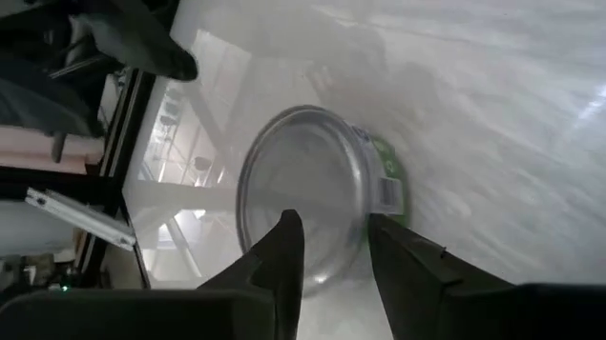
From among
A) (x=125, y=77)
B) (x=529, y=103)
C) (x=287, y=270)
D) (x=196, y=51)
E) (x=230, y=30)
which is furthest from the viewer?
(x=125, y=77)

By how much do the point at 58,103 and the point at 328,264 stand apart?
0.356ft

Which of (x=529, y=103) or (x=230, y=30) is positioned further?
(x=230, y=30)

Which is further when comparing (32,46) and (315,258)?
(32,46)

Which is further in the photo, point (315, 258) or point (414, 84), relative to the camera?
point (414, 84)

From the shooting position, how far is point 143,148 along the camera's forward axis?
43.2 cm

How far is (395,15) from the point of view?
0.505 feet

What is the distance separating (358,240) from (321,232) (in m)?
0.016

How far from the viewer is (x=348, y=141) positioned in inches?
4.53

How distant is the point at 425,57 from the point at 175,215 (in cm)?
28.3

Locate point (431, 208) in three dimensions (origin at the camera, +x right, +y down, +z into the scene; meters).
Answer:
(0.055, 0.016, 0.127)

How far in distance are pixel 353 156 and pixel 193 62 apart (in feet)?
0.278

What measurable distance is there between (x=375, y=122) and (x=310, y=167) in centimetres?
4.9

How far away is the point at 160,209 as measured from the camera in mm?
353

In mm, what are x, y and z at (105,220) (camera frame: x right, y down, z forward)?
(-259, 66, 403)

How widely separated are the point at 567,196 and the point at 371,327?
0.313ft

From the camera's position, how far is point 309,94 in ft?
0.637

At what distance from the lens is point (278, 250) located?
0.240 feet

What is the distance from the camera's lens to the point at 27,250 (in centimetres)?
258.8

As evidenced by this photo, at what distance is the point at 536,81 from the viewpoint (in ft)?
0.348

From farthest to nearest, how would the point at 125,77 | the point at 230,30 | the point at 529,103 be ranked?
the point at 125,77
the point at 230,30
the point at 529,103

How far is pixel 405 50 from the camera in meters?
0.147

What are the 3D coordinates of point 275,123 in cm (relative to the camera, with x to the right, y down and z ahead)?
(-1.3, -2.2, 14.6)
